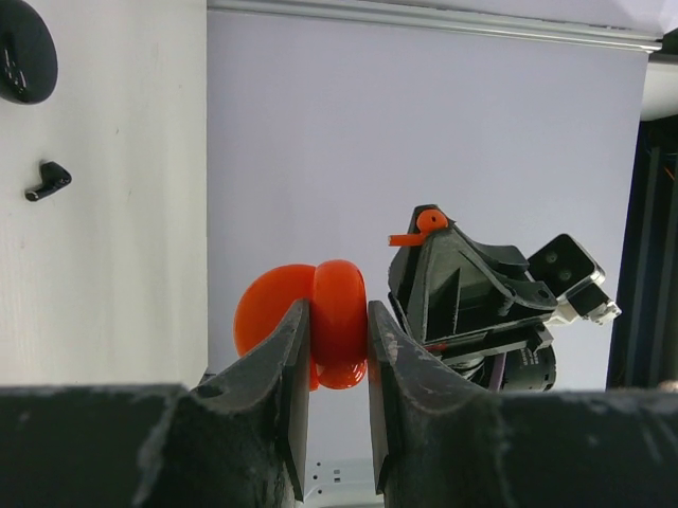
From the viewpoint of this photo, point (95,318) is 31.6 centimeters away.
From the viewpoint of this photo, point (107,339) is 33.9 centimeters away.
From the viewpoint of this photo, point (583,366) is 96.2 centimeters away.
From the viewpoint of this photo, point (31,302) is 23.5 centimeters away.
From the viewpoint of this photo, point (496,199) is 88.1 centimeters away.
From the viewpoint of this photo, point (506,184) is 88.1 centimeters away.
